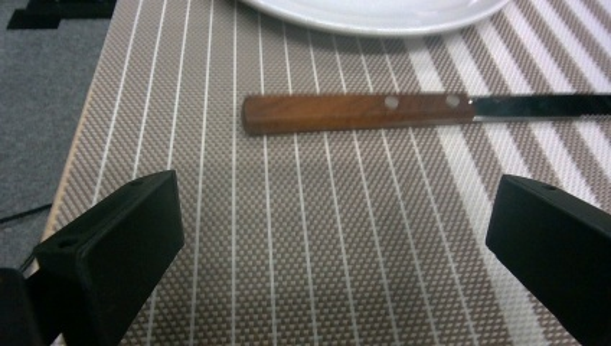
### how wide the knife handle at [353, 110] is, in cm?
1.4 cm.

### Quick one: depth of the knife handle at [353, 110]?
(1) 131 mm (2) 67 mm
1

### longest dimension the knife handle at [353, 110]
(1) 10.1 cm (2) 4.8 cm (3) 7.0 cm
1

